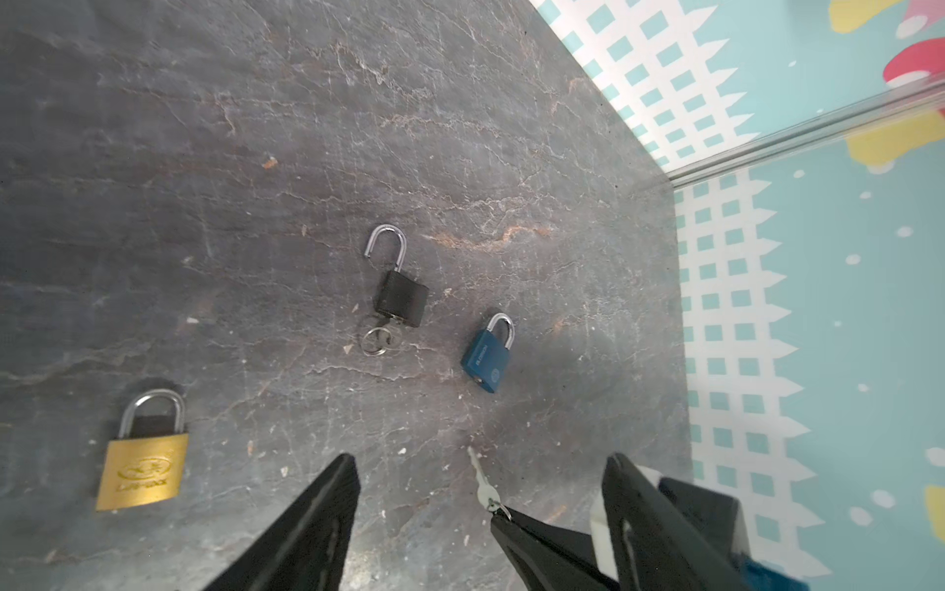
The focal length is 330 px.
(1) How far in front of the tool tip does the blue padlock at (486, 358) sit along the approach axis, ignoring sideways offset, in centimeters? No need to be exact. Format: JSON
Solution: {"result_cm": 15}
(2) How far in front of the tool tip does the brass padlock at (143, 471) sit along the approach axis, ignoring sideways offset, in centimeters? No need to be exact. Format: JSON
Solution: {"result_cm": 3}
(3) Is the gripper's aim off the blue padlock at (486, 358) by no more than 5 centimetres? Format: JSON
Solution: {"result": false}
(4) With respect to the gripper, is the brass padlock at (143, 471) located on the left or on the right? Format: JSON
Solution: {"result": "left"}
